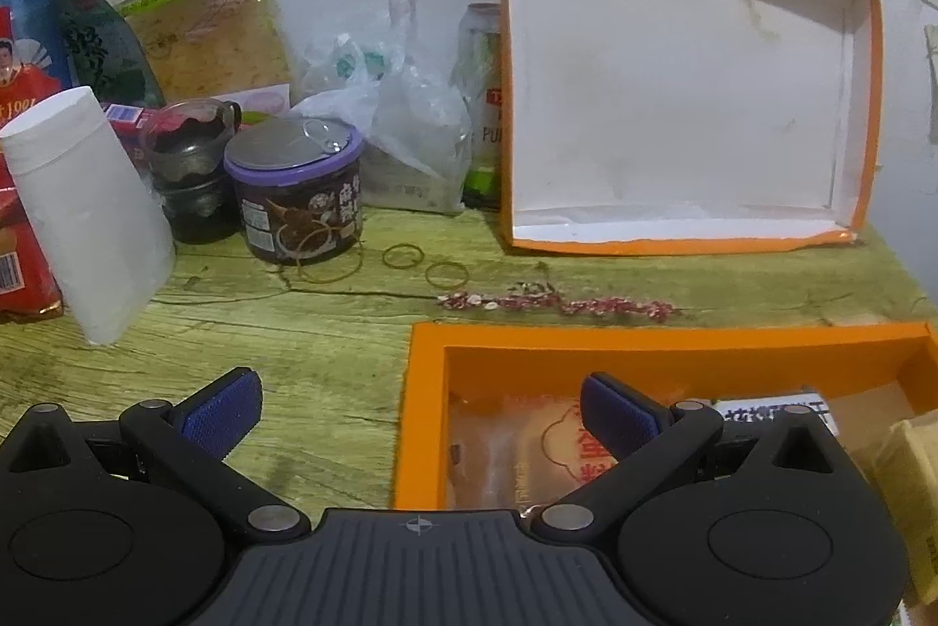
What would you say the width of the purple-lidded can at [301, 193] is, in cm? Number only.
9.2
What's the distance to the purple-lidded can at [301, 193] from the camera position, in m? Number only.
0.334
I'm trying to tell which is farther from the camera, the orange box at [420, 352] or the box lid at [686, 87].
box lid
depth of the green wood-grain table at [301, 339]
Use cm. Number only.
30.9
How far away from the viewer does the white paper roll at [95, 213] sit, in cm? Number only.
27.1
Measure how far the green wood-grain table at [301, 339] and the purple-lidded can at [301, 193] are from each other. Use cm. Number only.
9.9
